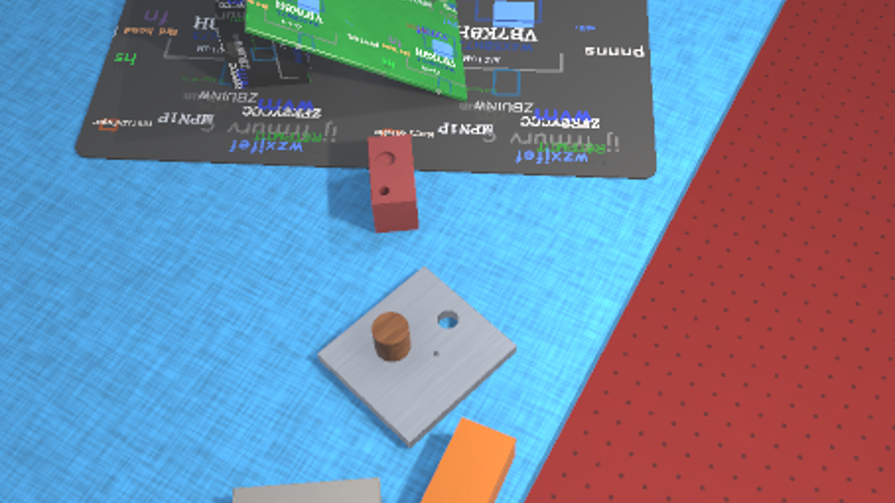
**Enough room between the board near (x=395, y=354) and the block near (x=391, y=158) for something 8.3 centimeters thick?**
nope

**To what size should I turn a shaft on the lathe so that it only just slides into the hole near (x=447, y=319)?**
about 1.6 centimeters

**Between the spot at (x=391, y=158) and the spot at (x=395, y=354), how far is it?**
about 16.4 centimeters

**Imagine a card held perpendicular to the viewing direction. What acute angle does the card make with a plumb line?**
about 56 deg

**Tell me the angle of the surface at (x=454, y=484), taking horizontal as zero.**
about 0 deg

